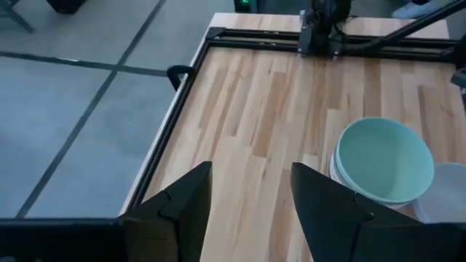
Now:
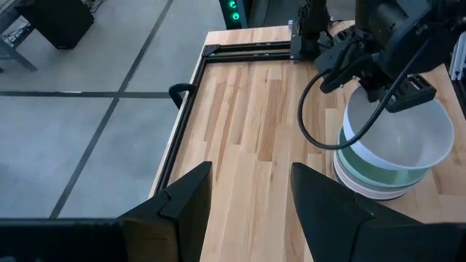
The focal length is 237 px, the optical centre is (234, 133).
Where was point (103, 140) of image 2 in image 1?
[98, 113]
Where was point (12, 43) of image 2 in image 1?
[10, 0]
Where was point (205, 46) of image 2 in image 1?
[210, 27]
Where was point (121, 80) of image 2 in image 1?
[121, 53]
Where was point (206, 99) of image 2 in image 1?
[205, 84]
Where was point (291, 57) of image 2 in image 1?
[299, 50]
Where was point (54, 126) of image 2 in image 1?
[48, 94]
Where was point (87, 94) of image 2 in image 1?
[84, 64]
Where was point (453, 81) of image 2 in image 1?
[462, 95]
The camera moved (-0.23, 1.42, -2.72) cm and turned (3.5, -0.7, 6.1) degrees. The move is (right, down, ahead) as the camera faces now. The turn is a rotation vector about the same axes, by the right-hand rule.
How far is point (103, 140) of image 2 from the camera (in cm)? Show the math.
Same point in image 1: (98, 113)
Lens distortion: small
With the camera's turn undone = (98, 113) rotated by (-3.5, 0.7, -6.1) degrees = (101, 142)
Parallax in x = 101 − 103 = -2 px, too small to triangulate
Depth by eye ≈ 197.8 cm
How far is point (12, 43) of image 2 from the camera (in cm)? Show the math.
Same point in image 1: (10, 0)
Lens distortion: small
With the camera's turn undone = (10, 0) rotated by (-3.5, 0.7, -6.1) degrees = (10, 43)
Parallax in x = 10 − 12 = -2 px, too small to triangulate
Depth by eye ≈ 290.8 cm
